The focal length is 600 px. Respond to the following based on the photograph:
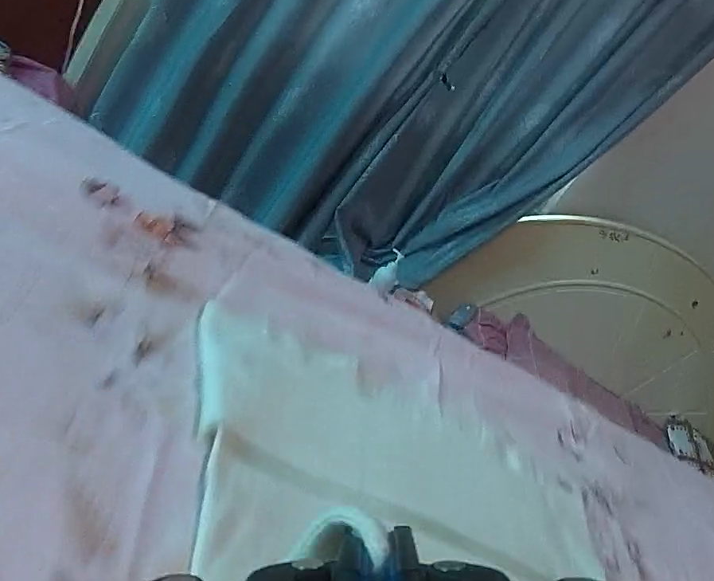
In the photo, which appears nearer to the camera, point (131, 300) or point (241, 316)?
point (131, 300)

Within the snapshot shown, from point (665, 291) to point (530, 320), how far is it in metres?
0.556

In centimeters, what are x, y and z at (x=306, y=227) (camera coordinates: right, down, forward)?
(-15.0, -19.0, 177.3)

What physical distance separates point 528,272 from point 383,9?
969 mm

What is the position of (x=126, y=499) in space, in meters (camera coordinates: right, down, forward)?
(-0.120, 0.103, 0.274)

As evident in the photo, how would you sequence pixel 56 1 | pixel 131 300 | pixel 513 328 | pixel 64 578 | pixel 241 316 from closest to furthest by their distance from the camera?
pixel 64 578
pixel 131 300
pixel 241 316
pixel 56 1
pixel 513 328

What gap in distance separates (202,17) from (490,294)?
1.257 meters

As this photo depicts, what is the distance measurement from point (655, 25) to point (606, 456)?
1.503 metres

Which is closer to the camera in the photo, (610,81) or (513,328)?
(610,81)

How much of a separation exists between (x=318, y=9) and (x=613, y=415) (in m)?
1.680

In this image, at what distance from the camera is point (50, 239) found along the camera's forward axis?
1.355ft

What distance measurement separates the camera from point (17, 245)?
0.384 metres

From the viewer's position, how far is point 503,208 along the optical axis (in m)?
1.788

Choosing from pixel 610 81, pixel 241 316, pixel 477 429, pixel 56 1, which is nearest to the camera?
pixel 241 316

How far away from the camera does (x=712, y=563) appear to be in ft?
2.204

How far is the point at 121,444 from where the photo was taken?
11.93 inches

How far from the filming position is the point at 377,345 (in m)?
0.608

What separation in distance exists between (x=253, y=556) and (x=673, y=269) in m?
2.089

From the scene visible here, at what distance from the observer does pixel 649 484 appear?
2.541 feet

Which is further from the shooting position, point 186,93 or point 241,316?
point 186,93

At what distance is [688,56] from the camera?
162.5 centimetres

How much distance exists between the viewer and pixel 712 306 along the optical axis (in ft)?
6.723

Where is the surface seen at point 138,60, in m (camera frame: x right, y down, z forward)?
(-0.617, -0.678, 1.538)
